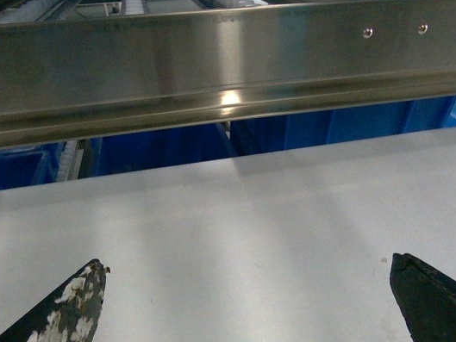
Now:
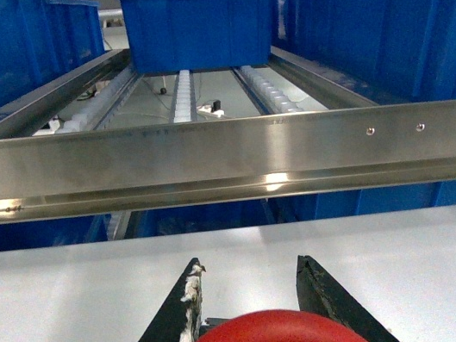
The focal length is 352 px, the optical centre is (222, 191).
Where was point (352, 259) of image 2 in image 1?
[338, 189]
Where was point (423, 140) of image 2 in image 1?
[424, 46]
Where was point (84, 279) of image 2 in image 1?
[26, 228]
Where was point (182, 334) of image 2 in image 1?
on the gripper
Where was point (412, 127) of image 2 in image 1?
[413, 29]
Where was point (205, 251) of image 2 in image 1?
[172, 188]
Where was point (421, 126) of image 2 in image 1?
[424, 27]
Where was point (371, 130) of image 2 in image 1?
[369, 31]
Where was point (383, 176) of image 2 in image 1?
[375, 91]
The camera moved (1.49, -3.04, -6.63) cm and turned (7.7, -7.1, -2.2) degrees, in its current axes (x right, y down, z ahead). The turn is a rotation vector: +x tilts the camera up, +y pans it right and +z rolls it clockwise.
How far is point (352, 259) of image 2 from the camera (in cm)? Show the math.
Match in image 1: (338, 189)
Lens distortion: small
Without the rotation = (338, 189) rotated by (-7.7, 7.1, 2.2) degrees = (389, 243)
Shift in x = 389 - 352 = 37 px
Pixels from centre = 389 - 222 = 167 px
Depth = (focal length × move right - pixels from centre × move ahead) / shift = (352 × 1.49 - 167 × (-6.63)) / 37 = (524.48 - (-1107.21)) / 37 = 1631.69 / 37 = 44.1 cm
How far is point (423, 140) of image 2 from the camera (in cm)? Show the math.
Match in image 1: (424, 46)
Lens distortion: small
Without the rotation = (424, 46) rotated by (-7.7, 7.1, 2.2) degrees = (480, 98)
Shift in x = 480 - 423 = 57 px
Pixels from centre = 480 - 222 = 258 px
Depth = (focal length × move right - pixels from centre × move ahead) / shift = (352 × 1.49 - 258 × (-6.63)) / 57 = (524.48 - (-1710.54)) / 57 = 2235.02 / 57 = 39.2 cm
